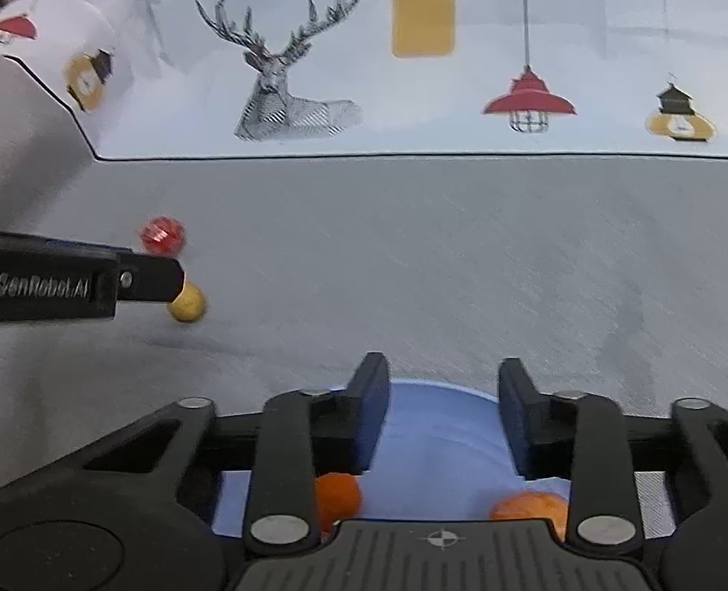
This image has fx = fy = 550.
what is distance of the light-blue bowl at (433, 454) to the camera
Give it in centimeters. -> 26.3cm
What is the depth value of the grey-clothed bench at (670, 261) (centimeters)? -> 31.8cm
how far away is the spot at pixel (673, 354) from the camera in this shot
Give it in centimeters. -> 27.5cm
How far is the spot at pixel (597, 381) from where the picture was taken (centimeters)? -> 27.7cm
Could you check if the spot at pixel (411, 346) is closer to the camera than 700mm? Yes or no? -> yes
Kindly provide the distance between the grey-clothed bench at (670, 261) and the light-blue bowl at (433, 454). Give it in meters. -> 0.198m
